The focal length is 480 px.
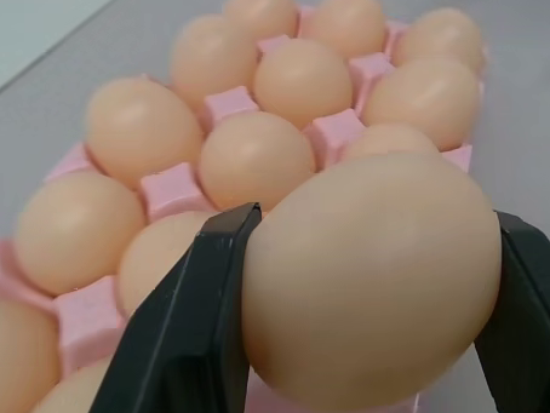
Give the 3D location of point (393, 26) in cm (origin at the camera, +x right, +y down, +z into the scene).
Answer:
(5.4, -8.3, 21.5)

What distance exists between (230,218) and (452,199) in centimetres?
3.8

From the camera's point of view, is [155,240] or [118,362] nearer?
[118,362]

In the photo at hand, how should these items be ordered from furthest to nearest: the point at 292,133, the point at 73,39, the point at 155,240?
1. the point at 73,39
2. the point at 292,133
3. the point at 155,240

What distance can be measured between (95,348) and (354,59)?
0.473ft

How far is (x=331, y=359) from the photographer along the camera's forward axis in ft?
0.234

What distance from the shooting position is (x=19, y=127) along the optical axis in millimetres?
222

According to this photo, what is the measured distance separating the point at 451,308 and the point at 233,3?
190 mm

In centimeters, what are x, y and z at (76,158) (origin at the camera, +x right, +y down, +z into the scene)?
(-6.4, -1.6, 16.0)

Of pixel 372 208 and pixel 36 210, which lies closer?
pixel 372 208

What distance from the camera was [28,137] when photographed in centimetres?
21.8

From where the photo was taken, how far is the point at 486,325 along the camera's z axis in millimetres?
78

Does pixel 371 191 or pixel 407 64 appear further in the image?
pixel 407 64

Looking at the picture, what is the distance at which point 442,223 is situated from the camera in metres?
0.070

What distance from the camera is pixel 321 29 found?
0.205 metres

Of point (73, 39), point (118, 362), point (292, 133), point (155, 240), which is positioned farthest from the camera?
point (73, 39)

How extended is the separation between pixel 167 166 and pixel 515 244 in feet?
0.376

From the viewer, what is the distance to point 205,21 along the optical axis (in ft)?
0.647

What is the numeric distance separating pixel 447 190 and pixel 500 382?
1.24 inches

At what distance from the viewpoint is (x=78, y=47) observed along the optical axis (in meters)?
0.261

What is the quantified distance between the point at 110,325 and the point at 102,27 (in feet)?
0.670

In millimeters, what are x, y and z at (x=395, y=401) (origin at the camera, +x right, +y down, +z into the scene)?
(19, 31, 76)

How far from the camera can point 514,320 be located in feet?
0.227
